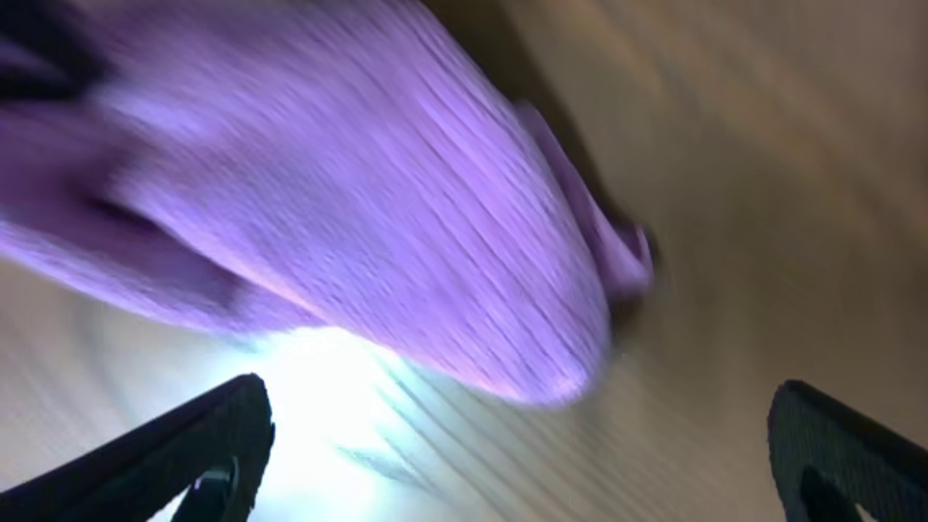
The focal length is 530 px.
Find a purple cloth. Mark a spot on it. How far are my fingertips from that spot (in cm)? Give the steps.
Where the fingertips would meet: pixel (512, 421), depth: about 9.5 cm
Purple cloth: pixel (361, 200), depth: about 18.5 cm
Ahead = object depth - fingertip depth = 18.5 - 9.5 = 9.0 cm
Right of the fingertips: about -5.3 cm
Down from the fingertips: about -4.5 cm
Straight-line distance = sqrt(ahead^2 + right^2 + down^2) = sqrt(9.0^2 + (-5.3)^2 + (-4.5)^2) = 11.4 cm
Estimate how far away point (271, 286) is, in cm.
18.5
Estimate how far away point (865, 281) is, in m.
0.188
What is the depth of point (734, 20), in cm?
19.7
